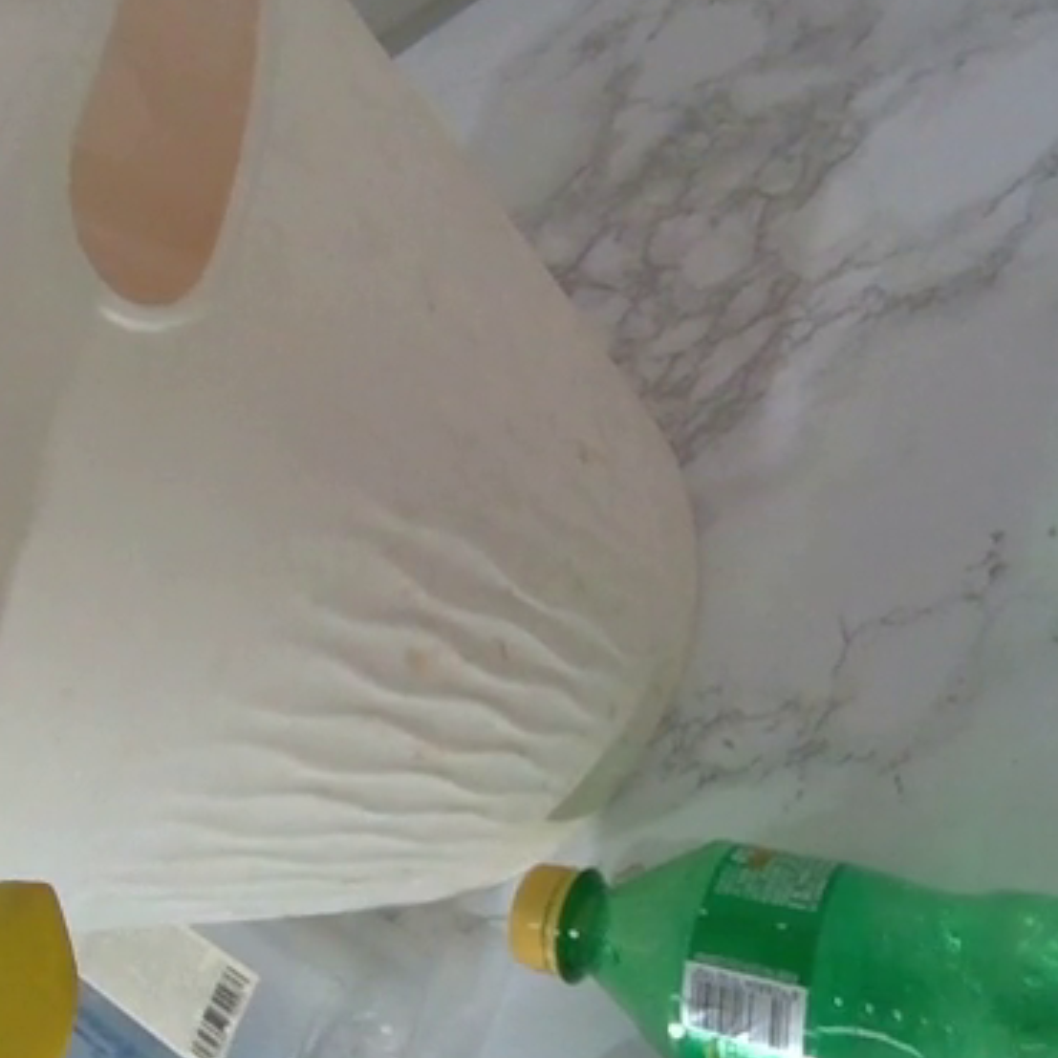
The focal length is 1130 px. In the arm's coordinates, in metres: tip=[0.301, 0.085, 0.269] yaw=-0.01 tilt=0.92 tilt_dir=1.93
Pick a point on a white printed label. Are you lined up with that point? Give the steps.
White printed label: pixel (179, 984)
Where the gripper would land if it went straight down: (968, 980)
Error right in the image ≈ -0.234 m
Error up in the image ≈ 0.000 m
Image right, in the arm's axes = (cos(yaw), sin(yaw)) = (cos(-0.01), sin(-0.01)) = (1.000, -0.010)
Image up, in the arm's axes = (-sin(yaw), cos(yaw)) = (0.010, 1.000)
Move = error right * image right + error up * image up = -0.234 * (1.000, -0.010) + 0.000 * (0.010, 1.000) = (-0.234, 0.002) m
Goal = tip + move = (0.301, 0.085) + (-0.234, 0.002) = (0.067, 0.087) m
Distance to move = sqrt((-0.234)^2 + 0.002^2) = 0.234 m
Lined up (within 0.02 m)? 0.234 >= 0.02, so no
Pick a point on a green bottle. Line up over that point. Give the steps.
Green bottle: pixel (815, 984)
Where the gripper would land if it went straight down: (968, 980)
Error right in the image ≈ -0.034 m
Error up in the image ≈ 0.000 m
Image right, in the arm's axes = (cos(yaw), sin(yaw)) = (cos(-0.01), sin(-0.01)) = (1.000, -0.010)
Image up, in the arm's axes = (-sin(yaw), cos(yaw)) = (0.010, 1.000)
Move = error right * image right + error up * image up = -0.034 * (1.000, -0.010) + 0.000 * (0.010, 1.000) = (-0.034, 0.000) m
Goal = tip + move = (0.301, 0.085) + (-0.034, 0.000) = (0.267, 0.085) m
Distance to move = sqrt((-0.034)^2 + 0.000^2) = 0.034 m
Lined up before moving (within 0.02 m)? 0.034 >= 0.02, so no
